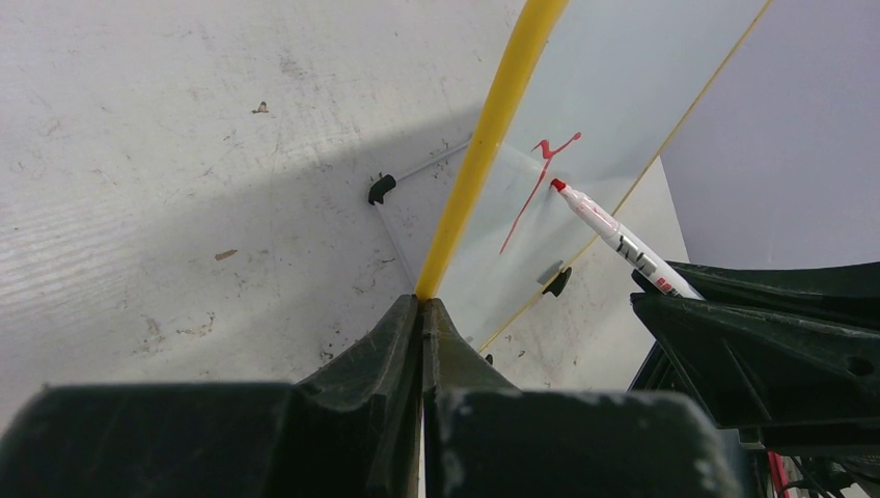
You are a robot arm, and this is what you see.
left or right for the marker right
Determine whether the red T-shaped stroke is positioned to the right of the gripper in the frame. yes
Would the hand remain short of the marker following a 6.6 cm forward move along its axis? no
